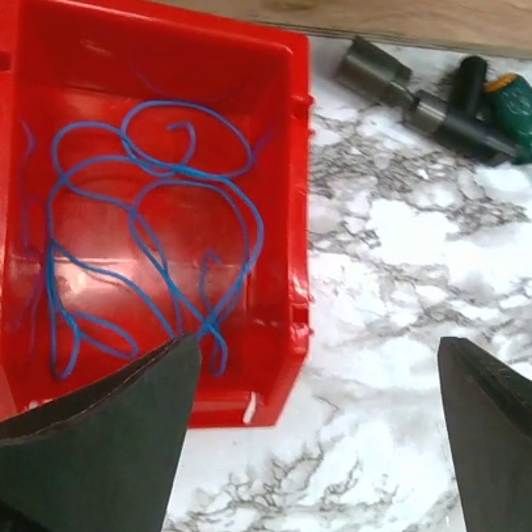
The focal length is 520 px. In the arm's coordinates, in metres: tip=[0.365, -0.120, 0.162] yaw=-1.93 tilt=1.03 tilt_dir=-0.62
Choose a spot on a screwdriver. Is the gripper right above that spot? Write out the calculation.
Screwdriver: at (514, 100)
Where the gripper would land: (231, 345)
Offset right in the picture ≈ 0.170 m
Offset up in the picture ≈ 0.155 m
Picture right, in the arm's axes = (cos(yaw), sin(yaw)) = (cos(-1.93), sin(-1.93)) = (-0.352, -0.936)
Picture up, in the arm's axes = (-sin(yaw), cos(yaw)) = (0.936, -0.352)
Move = offset right * picture right + offset up * picture up = 0.170 * (-0.352, -0.936) + 0.155 * (0.936, -0.352) = (0.085, -0.214) m
Goal = tip + move = (0.365, -0.120) + (0.085, -0.214) = (0.450, -0.334) m
Distance to move = sqrt(0.085^2 + (-0.214)^2) = 0.230 m
Lined up (within 0.02 m)? 0.230 >= 0.02, so no
